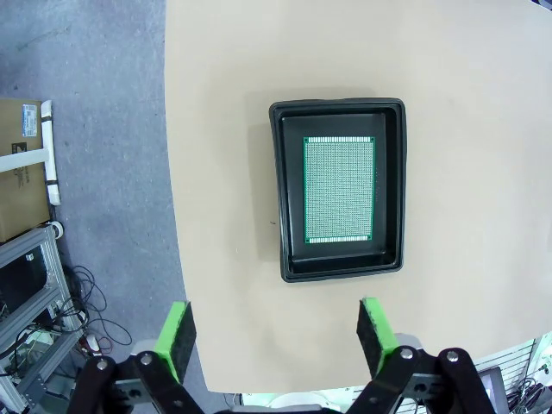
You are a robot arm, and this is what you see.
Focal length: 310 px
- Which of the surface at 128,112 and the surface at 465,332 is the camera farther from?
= surface at 128,112
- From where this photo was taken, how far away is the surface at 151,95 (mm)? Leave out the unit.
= 1124
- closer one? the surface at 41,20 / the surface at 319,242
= surface at 319,242
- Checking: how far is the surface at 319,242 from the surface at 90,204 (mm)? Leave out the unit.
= 1262
